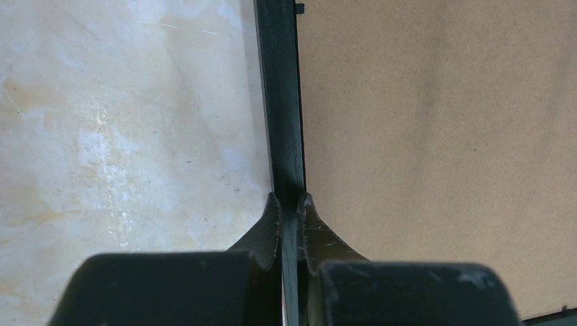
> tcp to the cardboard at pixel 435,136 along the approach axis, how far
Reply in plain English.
About 3 cm.
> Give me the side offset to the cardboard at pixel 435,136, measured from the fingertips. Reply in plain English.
8 cm to the right.
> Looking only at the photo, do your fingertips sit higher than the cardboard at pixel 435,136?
No.
